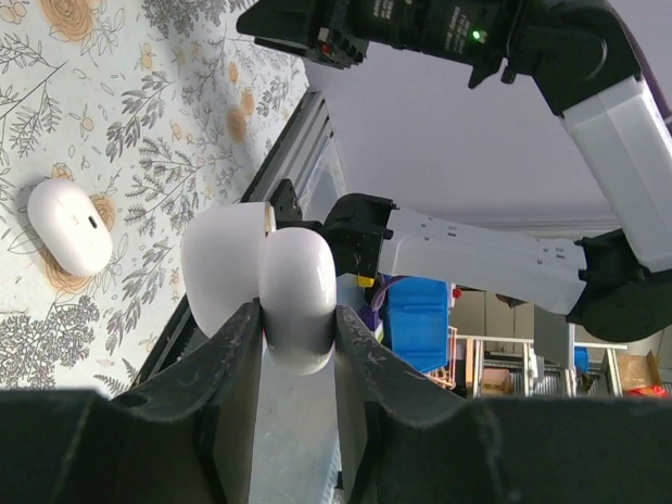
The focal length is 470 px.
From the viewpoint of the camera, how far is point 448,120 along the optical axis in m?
0.742

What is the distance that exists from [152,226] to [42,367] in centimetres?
13.9

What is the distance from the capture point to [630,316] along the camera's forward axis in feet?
1.442

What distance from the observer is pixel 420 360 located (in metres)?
1.024

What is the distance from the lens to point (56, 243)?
0.896 feet

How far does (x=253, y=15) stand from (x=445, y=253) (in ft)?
0.925

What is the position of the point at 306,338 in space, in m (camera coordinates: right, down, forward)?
(-0.009, 0.025, 0.133)

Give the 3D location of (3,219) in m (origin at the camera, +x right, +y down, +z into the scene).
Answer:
(-0.194, -0.019, 0.257)

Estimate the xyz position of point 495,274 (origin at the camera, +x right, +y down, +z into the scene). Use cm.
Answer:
(15.6, 2.2, 47.0)

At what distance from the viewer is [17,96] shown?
266 millimetres

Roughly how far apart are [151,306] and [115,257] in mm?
57

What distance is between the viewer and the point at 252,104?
53.8 centimetres

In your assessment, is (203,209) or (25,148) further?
(203,209)

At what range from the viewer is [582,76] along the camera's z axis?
0.331m

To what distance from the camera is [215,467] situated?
0.065m

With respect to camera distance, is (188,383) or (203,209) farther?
(203,209)

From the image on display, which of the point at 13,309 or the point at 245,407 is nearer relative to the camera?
the point at 245,407

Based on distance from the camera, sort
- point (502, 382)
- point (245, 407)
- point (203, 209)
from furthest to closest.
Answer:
point (502, 382) → point (203, 209) → point (245, 407)

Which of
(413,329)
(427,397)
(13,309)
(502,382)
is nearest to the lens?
(427,397)

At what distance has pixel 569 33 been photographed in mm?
317

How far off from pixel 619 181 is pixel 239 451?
1.252ft

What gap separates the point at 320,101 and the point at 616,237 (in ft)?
1.513

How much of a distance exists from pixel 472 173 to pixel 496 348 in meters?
3.880
